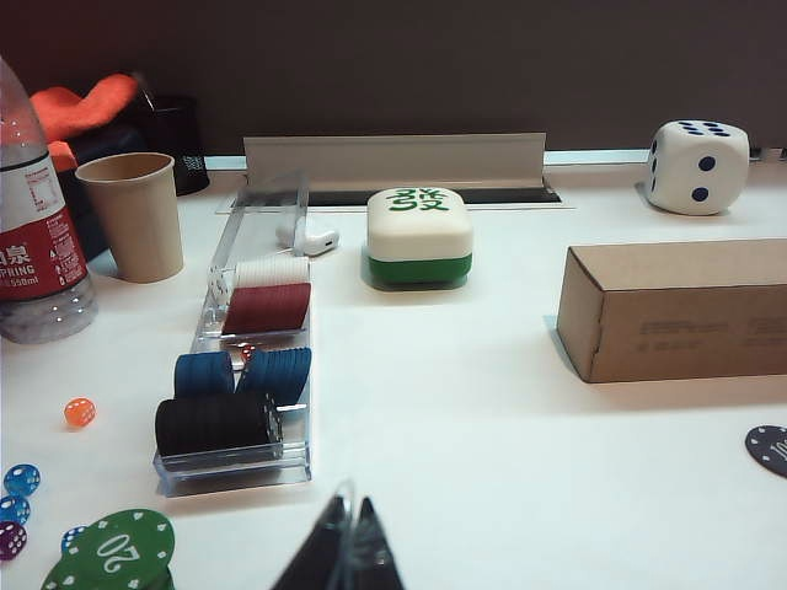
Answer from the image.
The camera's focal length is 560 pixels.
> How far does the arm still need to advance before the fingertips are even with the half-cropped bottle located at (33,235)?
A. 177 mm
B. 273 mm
B. 273 mm
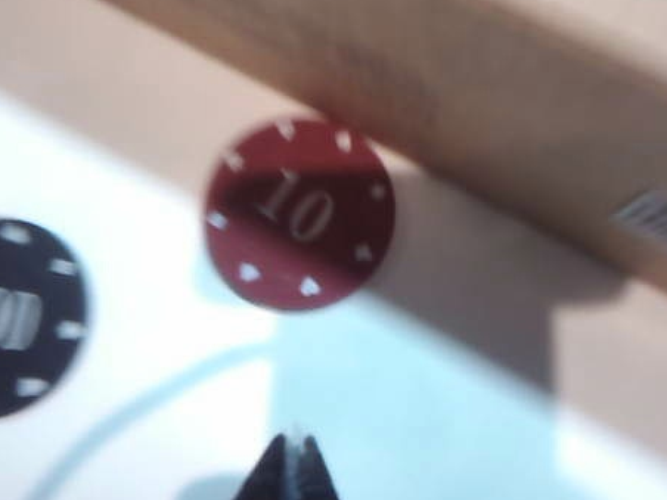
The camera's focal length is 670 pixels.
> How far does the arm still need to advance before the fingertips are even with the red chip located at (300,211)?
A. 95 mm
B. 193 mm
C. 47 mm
C. 47 mm
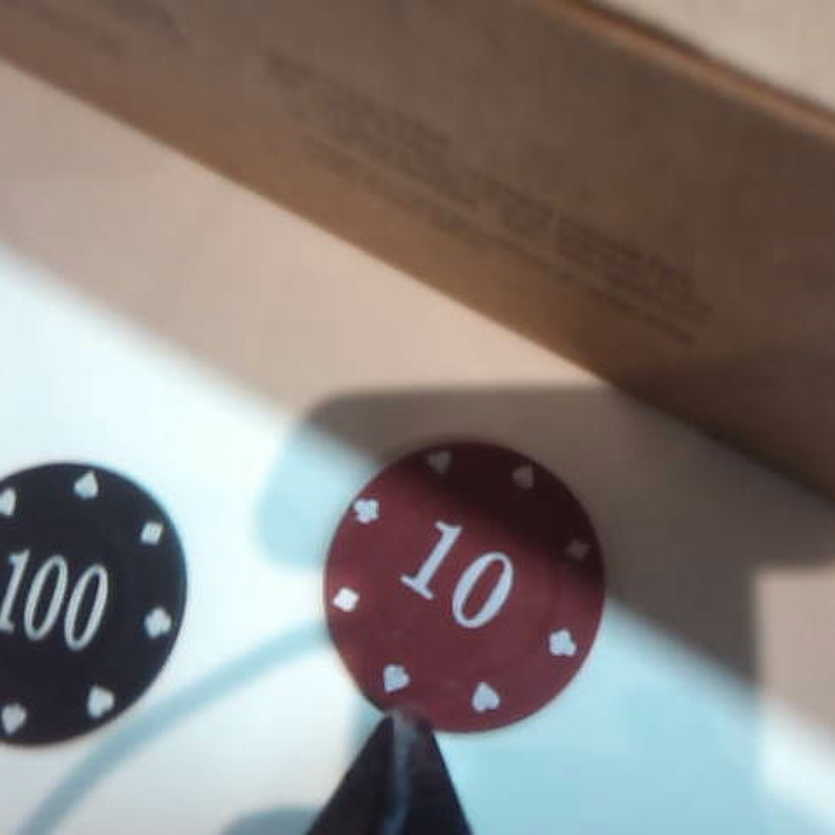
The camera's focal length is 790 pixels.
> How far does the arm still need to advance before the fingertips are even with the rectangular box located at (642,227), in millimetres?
7 mm
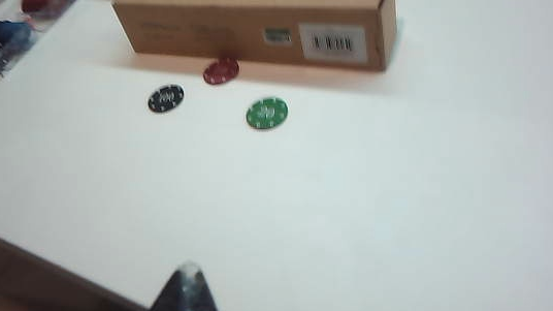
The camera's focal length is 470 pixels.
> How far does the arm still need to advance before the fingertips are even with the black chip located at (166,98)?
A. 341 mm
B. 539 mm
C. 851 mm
A. 341 mm
